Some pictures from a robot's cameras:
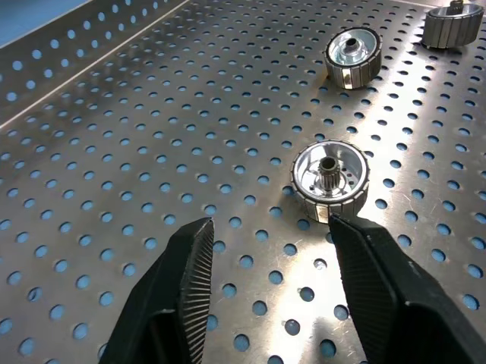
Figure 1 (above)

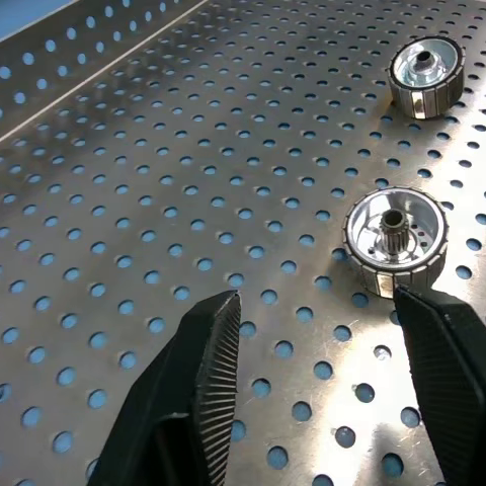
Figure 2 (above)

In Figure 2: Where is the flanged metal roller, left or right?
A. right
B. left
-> A.
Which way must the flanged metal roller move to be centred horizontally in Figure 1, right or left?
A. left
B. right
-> A.
